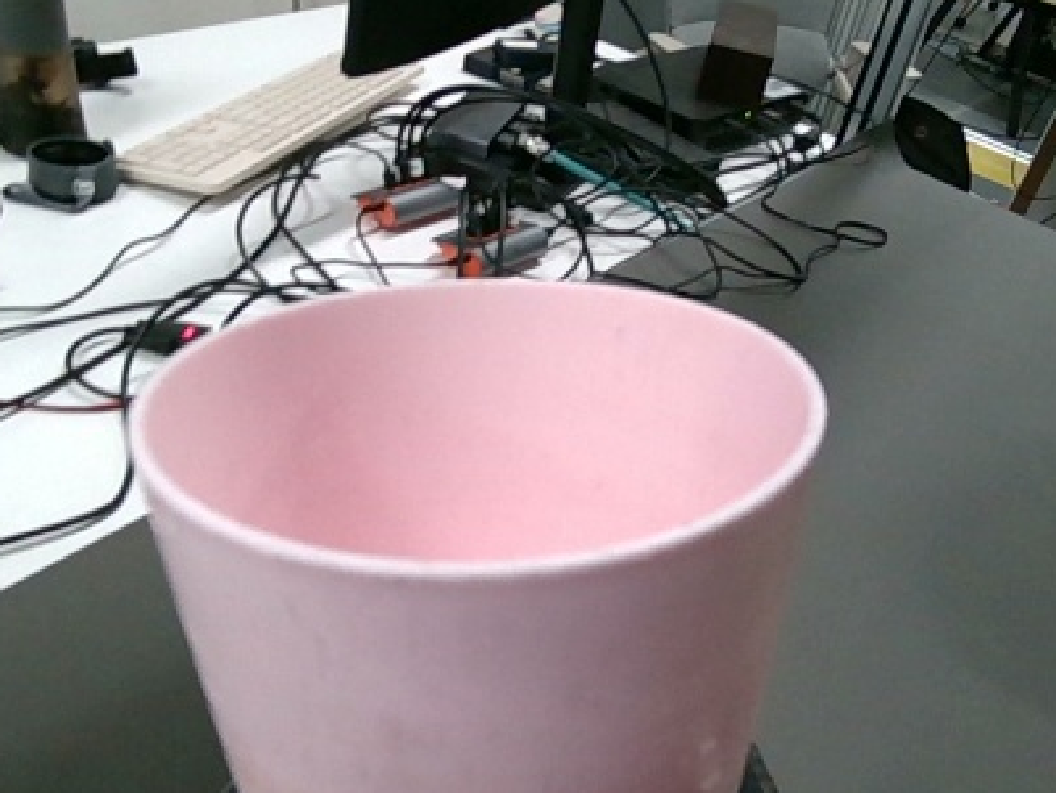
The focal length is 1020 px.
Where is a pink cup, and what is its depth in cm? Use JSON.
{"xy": [475, 528], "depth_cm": 14.8}
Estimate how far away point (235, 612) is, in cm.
8.8
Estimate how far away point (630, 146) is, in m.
1.070
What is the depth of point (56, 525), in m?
0.608
